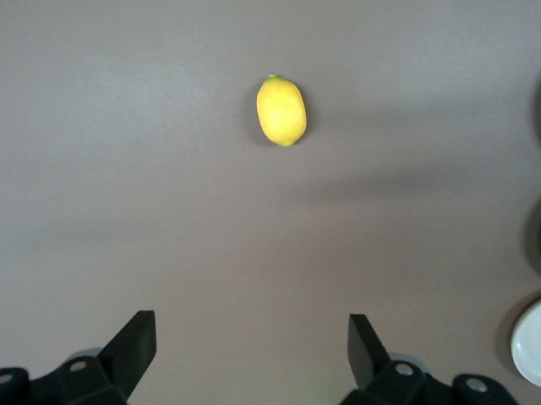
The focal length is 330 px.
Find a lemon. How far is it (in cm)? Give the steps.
Pixel: (281, 105)
Edge pixels: (272, 74), (289, 145)
Apparent span = sqrt((289 - 272)^2 + (145 - 74)^2) = 73 px
True span ≈ 9.4 cm
Distance from the camera = focal length * true span / apparent span = 330 * 9.4 / 73 = 42.5 cm
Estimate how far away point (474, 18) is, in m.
0.42
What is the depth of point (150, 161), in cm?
47.7
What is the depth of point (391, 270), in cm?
53.0
